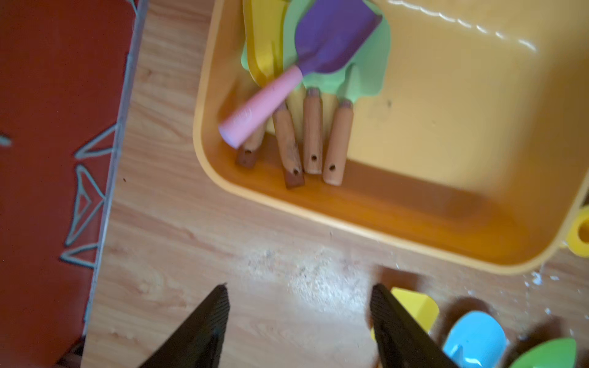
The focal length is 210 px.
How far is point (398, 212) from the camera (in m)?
0.255
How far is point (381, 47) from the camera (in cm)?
21.8
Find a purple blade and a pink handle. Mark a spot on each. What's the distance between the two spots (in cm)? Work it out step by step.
Purple blade: pixel (331, 35), depth ≈ 22.0 cm
Pink handle: pixel (260, 105), depth ≈ 20.0 cm
Offset in the image plane ≈ 10.5 cm
Depth offset = 22.0 - 20.0 = 2.0 cm
Total distance = √(offset in the image plane² + depth offset²) = √(10.5² + 2.0²) = 10.7 cm
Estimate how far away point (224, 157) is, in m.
0.212
